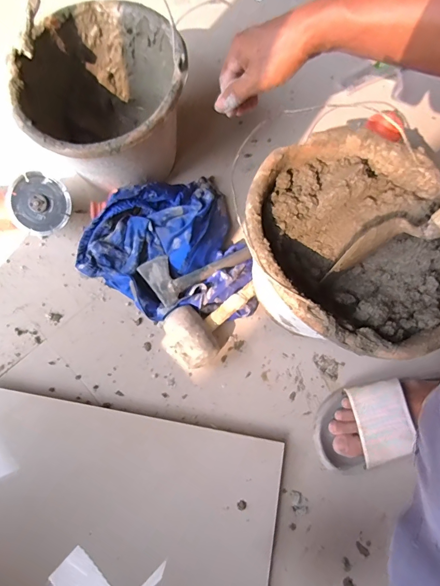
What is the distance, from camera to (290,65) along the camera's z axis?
0.369 m

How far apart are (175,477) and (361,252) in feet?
1.279

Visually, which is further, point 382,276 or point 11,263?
point 11,263

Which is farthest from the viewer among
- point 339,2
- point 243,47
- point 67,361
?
point 67,361

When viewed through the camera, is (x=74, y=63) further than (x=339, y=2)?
Yes

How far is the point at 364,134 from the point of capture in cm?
44.6

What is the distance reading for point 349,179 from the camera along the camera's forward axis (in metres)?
0.432

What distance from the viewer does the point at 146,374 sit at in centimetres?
56.9

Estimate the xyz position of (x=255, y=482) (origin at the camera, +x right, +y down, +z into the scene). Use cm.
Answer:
(5.0, 26.8, 50.0)

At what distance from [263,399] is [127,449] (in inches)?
8.52

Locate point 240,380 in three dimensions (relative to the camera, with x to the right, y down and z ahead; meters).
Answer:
(0.032, 0.141, 0.570)

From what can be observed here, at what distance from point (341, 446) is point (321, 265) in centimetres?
25.8

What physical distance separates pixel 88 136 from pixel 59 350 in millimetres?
394

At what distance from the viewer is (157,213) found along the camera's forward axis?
23.58 inches

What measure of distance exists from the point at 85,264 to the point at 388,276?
18.38 inches

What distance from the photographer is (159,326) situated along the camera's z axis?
1.937ft

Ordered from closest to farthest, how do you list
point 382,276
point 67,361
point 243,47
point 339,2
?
point 339,2, point 243,47, point 382,276, point 67,361

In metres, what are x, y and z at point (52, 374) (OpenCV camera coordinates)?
(-0.270, 0.132, 0.566)

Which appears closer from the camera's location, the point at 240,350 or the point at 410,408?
the point at 410,408

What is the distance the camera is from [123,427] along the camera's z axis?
511mm

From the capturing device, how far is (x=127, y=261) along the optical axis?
60.6 centimetres

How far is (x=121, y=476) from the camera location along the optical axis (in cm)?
49.9

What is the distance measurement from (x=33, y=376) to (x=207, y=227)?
0.373 metres
